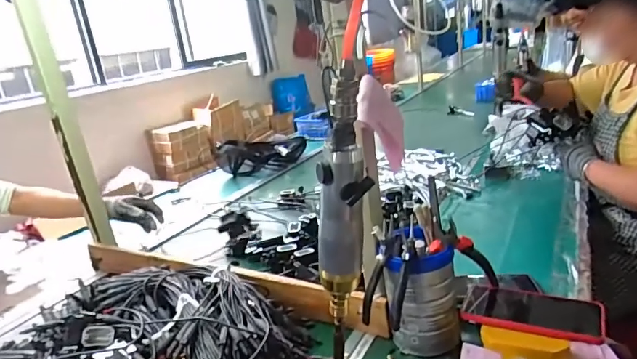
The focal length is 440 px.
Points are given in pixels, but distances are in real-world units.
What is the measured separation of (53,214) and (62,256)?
0.490 feet

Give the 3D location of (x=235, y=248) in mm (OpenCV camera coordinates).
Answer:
(-184, 154, 989)

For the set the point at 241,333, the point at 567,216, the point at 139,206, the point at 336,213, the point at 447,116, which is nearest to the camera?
the point at 336,213

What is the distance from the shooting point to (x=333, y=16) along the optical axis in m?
0.543

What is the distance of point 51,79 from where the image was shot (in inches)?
35.02

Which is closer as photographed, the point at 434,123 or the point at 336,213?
the point at 336,213

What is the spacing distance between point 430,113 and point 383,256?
189.2 centimetres

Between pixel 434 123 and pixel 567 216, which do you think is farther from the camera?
pixel 434 123

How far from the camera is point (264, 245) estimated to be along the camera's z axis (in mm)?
962

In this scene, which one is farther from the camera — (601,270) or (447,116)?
(447,116)

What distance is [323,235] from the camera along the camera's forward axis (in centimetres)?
39.7

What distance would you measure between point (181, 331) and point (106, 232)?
50.0 cm

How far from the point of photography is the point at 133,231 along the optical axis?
3.875 feet

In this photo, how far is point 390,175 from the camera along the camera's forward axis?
1294 millimetres

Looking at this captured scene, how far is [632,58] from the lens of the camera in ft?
3.203

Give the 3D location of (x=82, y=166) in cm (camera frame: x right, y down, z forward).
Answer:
(-50.7, -2.9, 96.5)

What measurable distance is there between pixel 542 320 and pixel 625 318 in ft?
1.334

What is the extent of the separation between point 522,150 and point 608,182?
453 mm

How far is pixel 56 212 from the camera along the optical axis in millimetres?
1183

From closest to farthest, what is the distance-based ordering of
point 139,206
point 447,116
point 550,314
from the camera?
point 550,314
point 139,206
point 447,116

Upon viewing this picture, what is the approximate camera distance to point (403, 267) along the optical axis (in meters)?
0.562

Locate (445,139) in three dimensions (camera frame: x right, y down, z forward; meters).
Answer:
(0.669, -0.208, 2.288)

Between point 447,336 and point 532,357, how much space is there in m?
0.125
